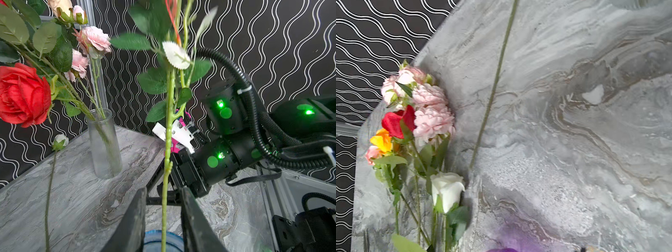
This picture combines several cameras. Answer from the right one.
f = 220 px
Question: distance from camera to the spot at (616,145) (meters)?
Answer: Somewhere near 0.210 m.

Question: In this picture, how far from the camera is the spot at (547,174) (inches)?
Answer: 9.8 in, roughly.

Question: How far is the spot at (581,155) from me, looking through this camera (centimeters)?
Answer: 23.0 cm or so.

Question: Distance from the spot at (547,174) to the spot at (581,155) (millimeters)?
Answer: Just about 43 mm.

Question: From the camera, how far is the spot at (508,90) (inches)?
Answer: Its depth is about 12.5 in.

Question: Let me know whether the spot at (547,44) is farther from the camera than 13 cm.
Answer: yes

